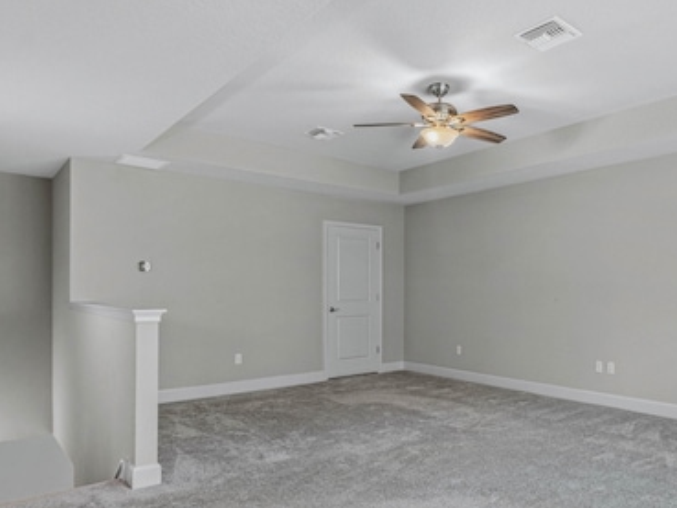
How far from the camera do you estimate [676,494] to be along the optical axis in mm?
2745

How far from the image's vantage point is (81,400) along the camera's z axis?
16.7 feet

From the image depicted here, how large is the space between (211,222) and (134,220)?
2.49 ft

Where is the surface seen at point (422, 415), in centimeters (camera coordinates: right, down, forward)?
(79, 149, 488)

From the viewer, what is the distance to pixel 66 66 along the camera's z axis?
11.1ft

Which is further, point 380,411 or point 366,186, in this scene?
point 366,186

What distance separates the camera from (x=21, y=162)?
234 inches

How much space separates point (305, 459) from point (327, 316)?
3.31 metres

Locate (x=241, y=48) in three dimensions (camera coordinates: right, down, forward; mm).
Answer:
(-458, -1026, 2984)

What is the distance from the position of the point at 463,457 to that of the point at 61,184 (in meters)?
4.92

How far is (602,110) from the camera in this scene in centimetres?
439

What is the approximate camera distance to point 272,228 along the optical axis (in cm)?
671

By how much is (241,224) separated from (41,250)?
2123mm

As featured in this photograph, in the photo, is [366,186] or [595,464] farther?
[366,186]

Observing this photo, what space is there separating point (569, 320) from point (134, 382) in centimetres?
411

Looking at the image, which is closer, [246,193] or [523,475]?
[523,475]

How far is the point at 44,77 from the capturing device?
3575 millimetres

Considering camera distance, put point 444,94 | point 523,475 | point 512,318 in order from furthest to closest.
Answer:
point 512,318
point 444,94
point 523,475

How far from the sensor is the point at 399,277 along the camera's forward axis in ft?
25.3

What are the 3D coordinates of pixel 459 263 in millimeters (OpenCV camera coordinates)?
(1570, 121, 6844)

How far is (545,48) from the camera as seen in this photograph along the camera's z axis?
3329 mm

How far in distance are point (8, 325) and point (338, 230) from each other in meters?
3.67

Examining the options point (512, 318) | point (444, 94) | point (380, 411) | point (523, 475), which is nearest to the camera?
point (523, 475)
